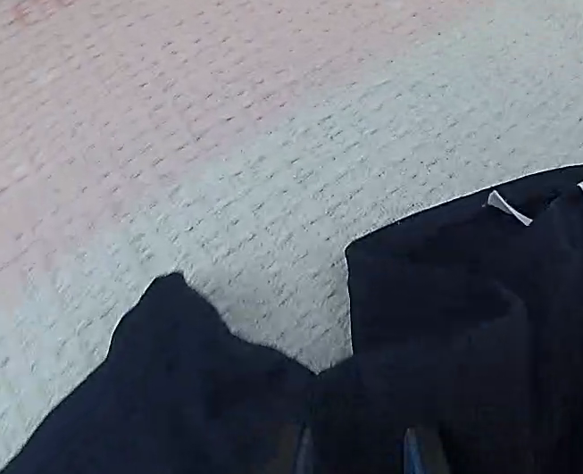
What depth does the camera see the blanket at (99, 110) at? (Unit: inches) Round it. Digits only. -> 7
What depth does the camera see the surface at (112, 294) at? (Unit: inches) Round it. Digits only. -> 6
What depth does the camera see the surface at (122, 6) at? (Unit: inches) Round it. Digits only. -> 8
